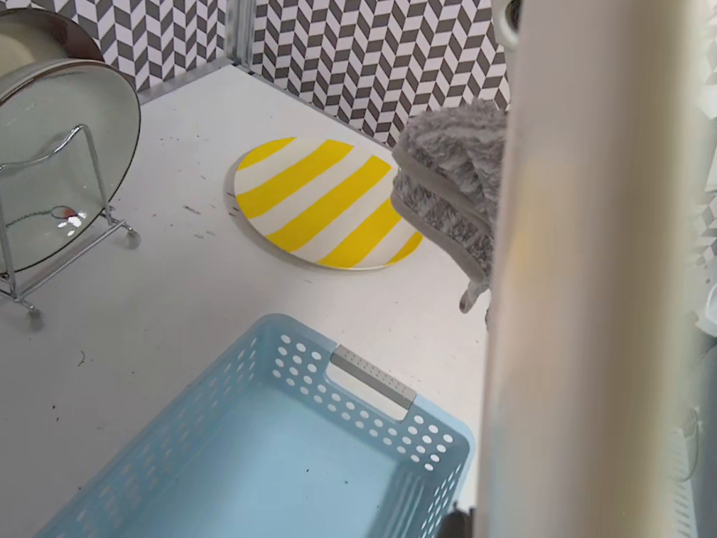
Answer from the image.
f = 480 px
> Find the distance between the blue perforated basket near (252, 500) and the camera.
A) 41.4 cm B) 9.0 cm C) 19.3 cm
A
> Find the distance between the yellow striped plate near (325, 202) and the camera.
A) 32.0 cm B) 65.9 cm
B
> Find the distance between pixel (219, 504) and the camera.
A) 40.9 cm B) 25.7 cm C) 10.1 cm D) 16.1 cm
A
> Find the distance between pixel (42, 246) and the camera.
A) 92.0 cm B) 46.9 cm
B
